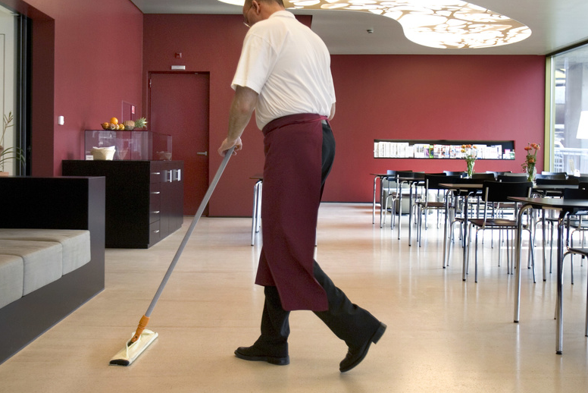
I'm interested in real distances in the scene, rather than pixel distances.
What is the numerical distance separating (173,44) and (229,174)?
82.3 inches

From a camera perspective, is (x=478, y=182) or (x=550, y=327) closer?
(x=550, y=327)

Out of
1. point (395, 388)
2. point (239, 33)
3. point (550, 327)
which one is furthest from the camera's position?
point (239, 33)

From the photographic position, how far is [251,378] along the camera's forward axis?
7.65 ft

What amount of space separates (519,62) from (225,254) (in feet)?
29.7

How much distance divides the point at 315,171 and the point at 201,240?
4.17m

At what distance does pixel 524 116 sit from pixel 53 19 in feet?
32.0

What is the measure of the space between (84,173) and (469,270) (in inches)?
145

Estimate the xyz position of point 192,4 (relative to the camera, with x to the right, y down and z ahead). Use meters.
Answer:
(-1.40, -2.65, 7.89)

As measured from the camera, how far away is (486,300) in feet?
12.2

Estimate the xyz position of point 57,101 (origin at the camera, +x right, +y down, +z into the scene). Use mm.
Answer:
(-2205, -890, 5363)

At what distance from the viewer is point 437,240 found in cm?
659

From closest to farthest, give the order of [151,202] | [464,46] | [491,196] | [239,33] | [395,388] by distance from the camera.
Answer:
[395,388]
[491,196]
[151,202]
[239,33]
[464,46]

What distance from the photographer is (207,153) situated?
862 cm

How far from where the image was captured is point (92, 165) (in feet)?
18.5

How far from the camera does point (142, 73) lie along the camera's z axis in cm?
841

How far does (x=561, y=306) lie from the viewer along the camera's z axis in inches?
104

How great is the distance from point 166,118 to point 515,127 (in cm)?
734

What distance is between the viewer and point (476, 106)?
472 inches

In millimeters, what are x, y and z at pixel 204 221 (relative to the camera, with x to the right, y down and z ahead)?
(-1259, 341, 8225)

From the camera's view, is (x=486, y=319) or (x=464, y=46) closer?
(x=486, y=319)

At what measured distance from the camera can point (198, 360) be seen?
8.22 ft

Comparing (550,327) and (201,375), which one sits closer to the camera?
(201,375)
